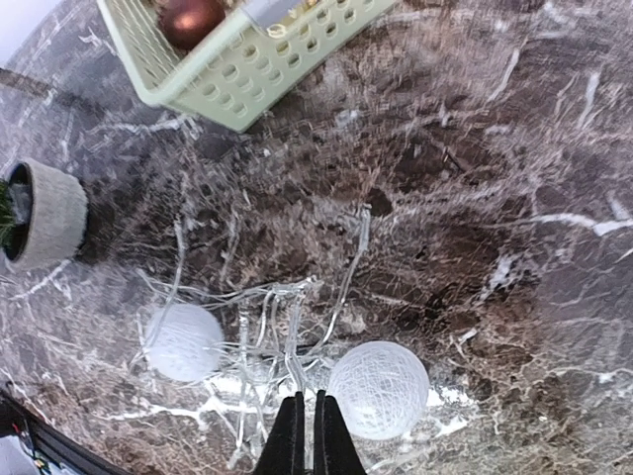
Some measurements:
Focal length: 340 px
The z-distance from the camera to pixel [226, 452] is 216 mm.
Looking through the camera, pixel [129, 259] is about 258 mm away.
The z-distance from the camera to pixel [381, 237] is 183 mm.
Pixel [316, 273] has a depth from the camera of 196 mm.
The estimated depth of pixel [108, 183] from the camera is 274 mm.
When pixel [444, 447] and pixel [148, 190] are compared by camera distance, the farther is pixel [148, 190].
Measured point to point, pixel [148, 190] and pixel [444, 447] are 278 mm apart.
